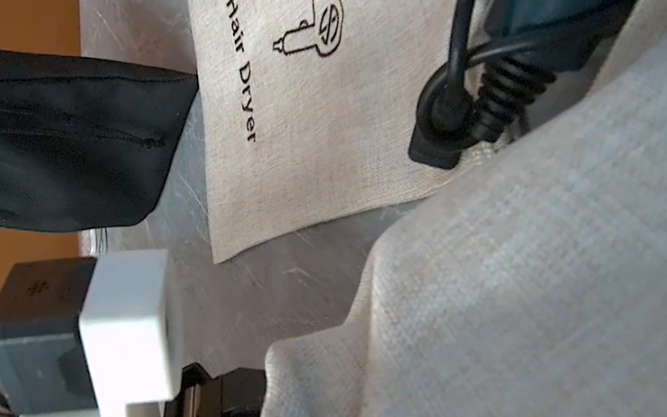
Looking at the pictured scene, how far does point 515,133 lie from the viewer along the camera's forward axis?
8.47 inches

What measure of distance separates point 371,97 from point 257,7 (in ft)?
0.399

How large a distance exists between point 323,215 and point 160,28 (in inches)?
10.97

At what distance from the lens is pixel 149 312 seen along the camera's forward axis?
0.425 feet

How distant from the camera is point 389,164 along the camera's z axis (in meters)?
0.265

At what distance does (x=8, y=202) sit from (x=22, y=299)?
1.044 ft

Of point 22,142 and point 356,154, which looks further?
point 22,142

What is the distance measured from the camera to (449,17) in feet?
0.788

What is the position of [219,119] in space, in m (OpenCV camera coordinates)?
(-0.082, -0.056, 0.399)

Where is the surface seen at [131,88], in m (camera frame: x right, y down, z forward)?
(-0.150, -0.081, 0.413)

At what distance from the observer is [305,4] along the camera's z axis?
12.77 inches

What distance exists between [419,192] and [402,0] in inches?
3.12

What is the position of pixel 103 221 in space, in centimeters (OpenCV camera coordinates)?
(-19.4, 1.1, 45.9)

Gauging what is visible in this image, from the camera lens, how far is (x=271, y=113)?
0.348 metres

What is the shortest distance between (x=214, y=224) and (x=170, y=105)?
0.097 m

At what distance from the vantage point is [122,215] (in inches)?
18.36

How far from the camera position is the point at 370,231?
0.278m

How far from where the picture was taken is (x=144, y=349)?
0.430ft

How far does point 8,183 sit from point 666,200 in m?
0.411
